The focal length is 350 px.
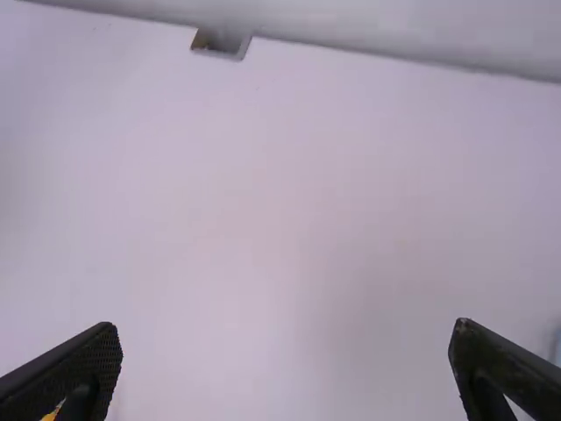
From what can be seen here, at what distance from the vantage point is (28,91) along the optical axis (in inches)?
15.64

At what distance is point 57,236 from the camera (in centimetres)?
34.4

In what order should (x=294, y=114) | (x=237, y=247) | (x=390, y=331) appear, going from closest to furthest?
1. (x=390, y=331)
2. (x=237, y=247)
3. (x=294, y=114)

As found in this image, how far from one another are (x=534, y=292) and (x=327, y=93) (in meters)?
0.24

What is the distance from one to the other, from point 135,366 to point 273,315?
0.431ft

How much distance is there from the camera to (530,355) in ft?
0.23

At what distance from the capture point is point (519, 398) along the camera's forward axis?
6.8 cm

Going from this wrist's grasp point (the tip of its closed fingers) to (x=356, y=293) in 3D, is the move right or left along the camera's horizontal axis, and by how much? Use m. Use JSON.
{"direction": "right", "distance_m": 0.061}

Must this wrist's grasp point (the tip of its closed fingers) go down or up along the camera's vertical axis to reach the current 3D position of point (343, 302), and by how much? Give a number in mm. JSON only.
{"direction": "down", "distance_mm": 37}

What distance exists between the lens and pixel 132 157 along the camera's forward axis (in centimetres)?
35.1

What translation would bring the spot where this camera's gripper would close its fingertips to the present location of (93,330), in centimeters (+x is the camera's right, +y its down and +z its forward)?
(-4.8, -0.6, -0.9)

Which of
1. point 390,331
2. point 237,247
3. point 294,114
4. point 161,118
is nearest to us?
point 390,331

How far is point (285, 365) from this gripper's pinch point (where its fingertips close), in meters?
0.20

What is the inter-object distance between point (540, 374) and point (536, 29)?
0.32m

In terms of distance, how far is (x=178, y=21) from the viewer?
406 mm

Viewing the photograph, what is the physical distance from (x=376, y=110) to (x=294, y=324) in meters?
0.20

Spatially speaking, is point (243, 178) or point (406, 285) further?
point (243, 178)

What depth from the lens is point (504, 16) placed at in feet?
0.89

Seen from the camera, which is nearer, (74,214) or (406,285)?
(406,285)

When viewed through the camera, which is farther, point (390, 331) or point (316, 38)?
point (316, 38)

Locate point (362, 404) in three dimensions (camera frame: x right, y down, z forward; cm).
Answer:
(6.2, 14.6, 26.2)

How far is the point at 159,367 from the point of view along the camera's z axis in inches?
11.63

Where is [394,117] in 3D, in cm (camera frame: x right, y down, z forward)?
(10.2, -8.8, 31.3)

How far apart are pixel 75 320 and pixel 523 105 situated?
1.468ft

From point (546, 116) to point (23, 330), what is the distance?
20.18 inches

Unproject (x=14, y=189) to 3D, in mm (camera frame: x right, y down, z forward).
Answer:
(-288, -27, 367)

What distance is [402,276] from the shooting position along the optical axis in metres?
0.28
